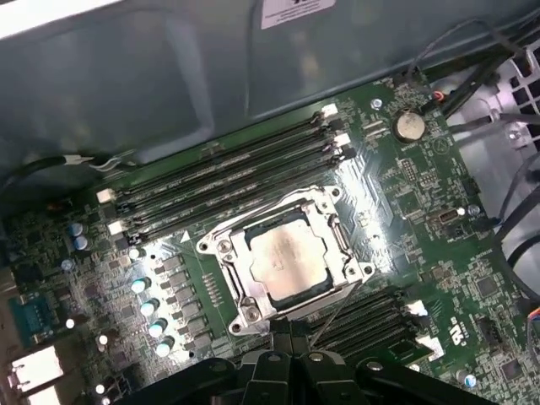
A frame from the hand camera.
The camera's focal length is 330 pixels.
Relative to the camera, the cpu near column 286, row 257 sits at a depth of 8.4 inches.
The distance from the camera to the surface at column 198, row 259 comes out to 8.5 inches.
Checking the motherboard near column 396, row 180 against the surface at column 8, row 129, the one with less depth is the surface at column 8, row 129.
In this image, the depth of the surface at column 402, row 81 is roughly 9.4 inches.
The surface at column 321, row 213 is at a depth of 8.7 inches.
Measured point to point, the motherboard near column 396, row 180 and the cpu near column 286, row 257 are 3.8 inches apart.
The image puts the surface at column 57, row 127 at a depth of 5.6 inches.
